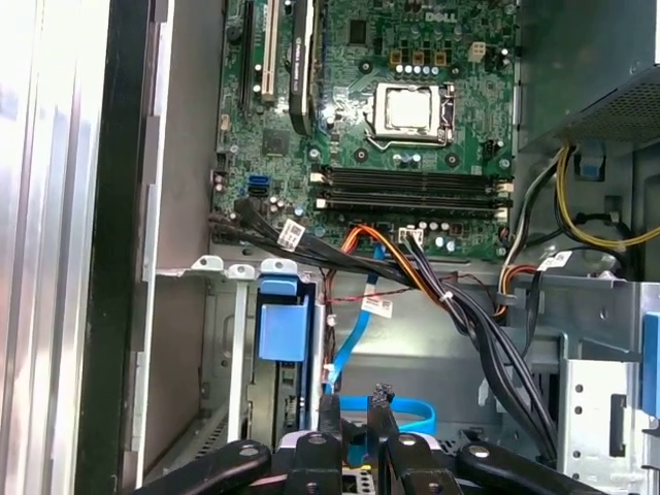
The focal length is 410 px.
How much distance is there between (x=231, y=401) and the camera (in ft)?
0.640

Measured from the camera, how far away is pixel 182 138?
10.61 inches

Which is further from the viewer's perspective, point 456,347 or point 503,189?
point 456,347

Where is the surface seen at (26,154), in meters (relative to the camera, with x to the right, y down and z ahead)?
(-0.268, -0.088, 0.358)

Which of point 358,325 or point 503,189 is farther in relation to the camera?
point 503,189

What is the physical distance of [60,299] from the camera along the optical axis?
0.354 meters

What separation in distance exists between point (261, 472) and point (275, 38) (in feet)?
1.058

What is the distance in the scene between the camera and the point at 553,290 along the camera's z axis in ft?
0.862

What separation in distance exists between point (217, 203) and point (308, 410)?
0.195 metres

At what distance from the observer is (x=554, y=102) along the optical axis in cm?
28.9

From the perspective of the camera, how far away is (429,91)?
1.094 feet

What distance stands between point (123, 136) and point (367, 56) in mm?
231

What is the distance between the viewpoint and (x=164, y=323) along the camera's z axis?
10.24 inches

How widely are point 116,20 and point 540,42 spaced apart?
0.980ft

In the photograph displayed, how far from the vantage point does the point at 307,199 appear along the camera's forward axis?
334mm

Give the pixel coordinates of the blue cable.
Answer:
(415, 405)

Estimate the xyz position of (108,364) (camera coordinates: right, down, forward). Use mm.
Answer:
(-96, 49, 177)

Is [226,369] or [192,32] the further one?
[226,369]
